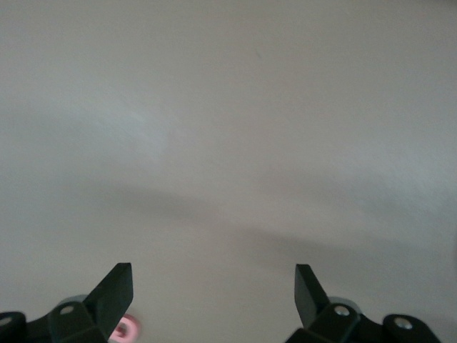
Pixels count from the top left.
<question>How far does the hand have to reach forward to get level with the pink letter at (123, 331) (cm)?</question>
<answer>15.5</answer>
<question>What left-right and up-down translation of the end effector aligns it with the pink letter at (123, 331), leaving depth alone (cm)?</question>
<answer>left by 12.0; down by 14.1</answer>
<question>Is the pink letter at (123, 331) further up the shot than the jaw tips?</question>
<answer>no</answer>
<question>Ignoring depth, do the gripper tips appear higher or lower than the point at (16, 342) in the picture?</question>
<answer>higher</answer>
